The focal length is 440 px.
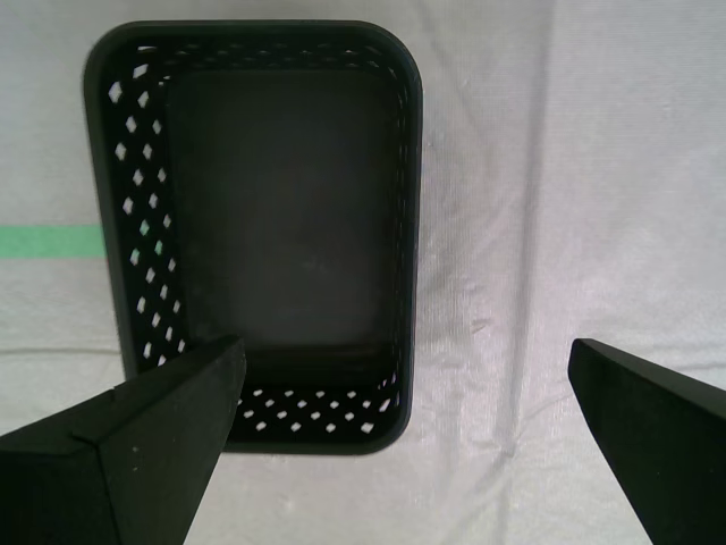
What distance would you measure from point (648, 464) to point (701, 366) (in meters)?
0.232

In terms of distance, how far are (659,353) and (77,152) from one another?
1.141 feet

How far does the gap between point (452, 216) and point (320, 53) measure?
0.104m

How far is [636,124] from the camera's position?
224 millimetres

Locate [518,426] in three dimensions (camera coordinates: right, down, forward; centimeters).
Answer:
(9.3, 9.3, 27.3)

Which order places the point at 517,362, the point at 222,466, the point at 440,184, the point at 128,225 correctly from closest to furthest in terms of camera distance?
the point at 128,225 < the point at 440,184 < the point at 517,362 < the point at 222,466

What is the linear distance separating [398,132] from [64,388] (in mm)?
257

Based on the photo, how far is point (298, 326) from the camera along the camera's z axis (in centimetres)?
25.7

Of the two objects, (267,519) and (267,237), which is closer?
(267,237)

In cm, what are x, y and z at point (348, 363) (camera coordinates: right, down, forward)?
(-1.2, 5.2, 26.2)

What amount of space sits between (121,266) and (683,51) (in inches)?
11.25

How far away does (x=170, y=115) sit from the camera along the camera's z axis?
227 mm

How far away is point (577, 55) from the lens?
216mm

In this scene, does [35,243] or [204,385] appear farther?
[35,243]

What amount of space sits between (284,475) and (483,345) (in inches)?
6.08

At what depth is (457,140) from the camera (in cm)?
22.9

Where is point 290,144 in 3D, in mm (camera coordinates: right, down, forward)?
(-41, -69, 232)

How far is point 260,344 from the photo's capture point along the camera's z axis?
10.27 inches

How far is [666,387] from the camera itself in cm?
7.7

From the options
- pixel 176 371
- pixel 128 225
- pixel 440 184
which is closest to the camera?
pixel 176 371

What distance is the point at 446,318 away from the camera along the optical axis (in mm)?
255

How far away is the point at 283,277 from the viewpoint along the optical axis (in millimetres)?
250

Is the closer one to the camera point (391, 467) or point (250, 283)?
point (250, 283)
